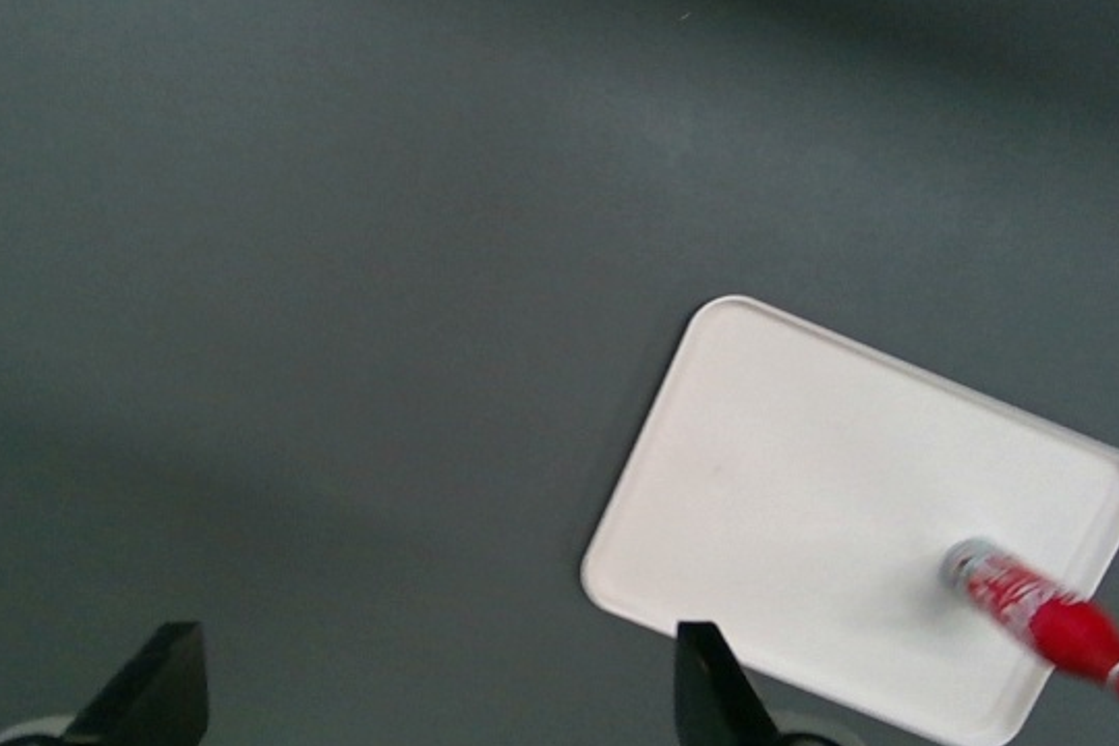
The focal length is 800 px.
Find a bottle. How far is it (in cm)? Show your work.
Position in the image: (1037, 614)
Endpoints: (1030, 650), (1063, 590)
Span in pixels = sqrt((1063 - 1030)^2 + (650 - 590)^2) = 68 px
Physical span ≈ 4.5 cm
Distance = focal length * physical span / span in pixels = 800 * 4.5 / 68 = 52.9 cm
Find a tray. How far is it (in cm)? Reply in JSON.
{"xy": [805, 508], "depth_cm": 61.2}
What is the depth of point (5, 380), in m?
0.605
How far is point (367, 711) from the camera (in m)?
0.635
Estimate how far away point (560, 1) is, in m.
0.573
